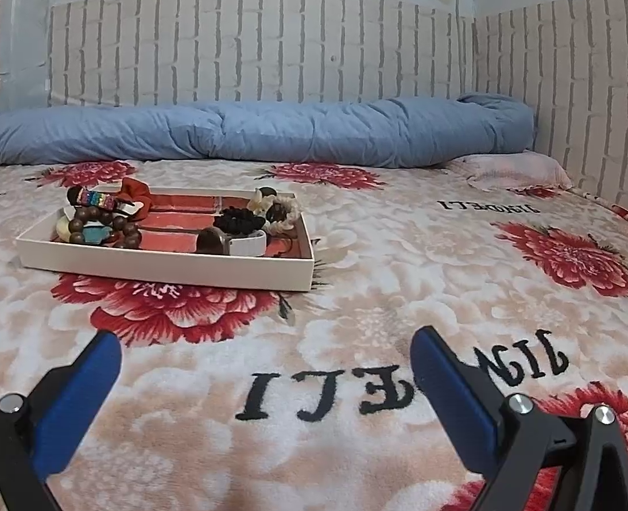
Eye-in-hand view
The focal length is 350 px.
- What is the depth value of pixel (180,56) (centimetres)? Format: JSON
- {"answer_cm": 111.0}
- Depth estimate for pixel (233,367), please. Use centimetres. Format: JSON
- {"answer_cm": 24.1}
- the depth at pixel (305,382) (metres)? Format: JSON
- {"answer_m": 0.232}
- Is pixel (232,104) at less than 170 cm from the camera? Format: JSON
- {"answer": true}
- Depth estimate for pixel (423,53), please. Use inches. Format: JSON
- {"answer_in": 49.4}
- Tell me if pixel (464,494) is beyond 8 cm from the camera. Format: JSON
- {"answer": true}
